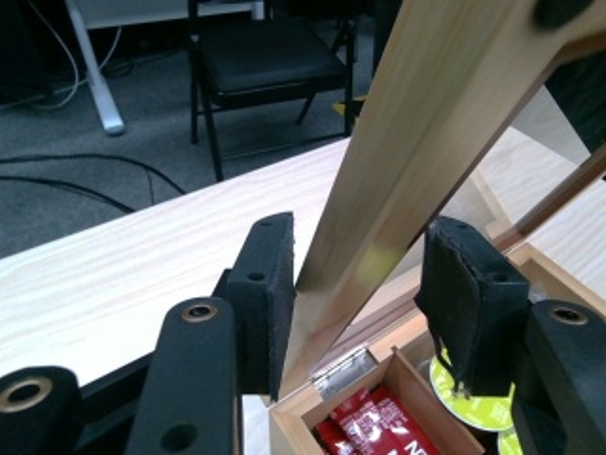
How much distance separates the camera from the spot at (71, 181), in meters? approximately 1.394 meters
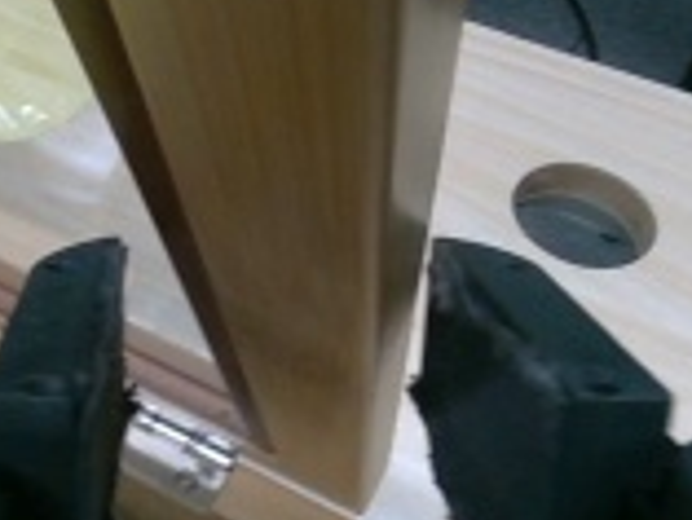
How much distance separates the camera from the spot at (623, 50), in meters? approximately 1.455 meters
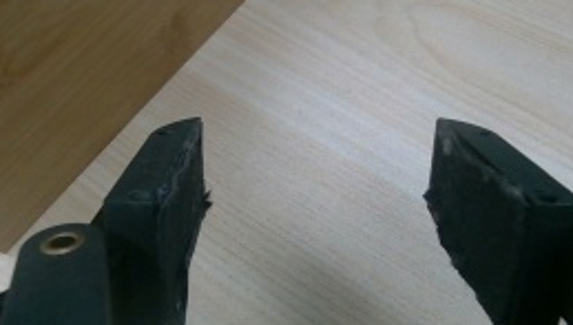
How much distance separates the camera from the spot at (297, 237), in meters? approximately 0.143 meters
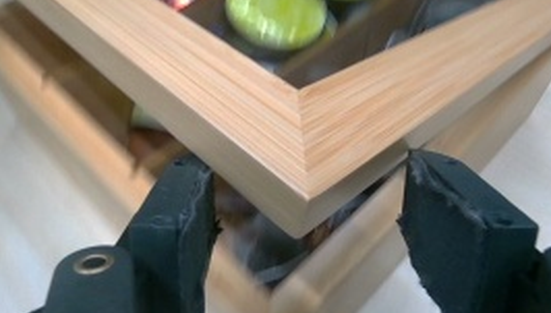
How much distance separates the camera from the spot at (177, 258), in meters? approximately 0.069 meters
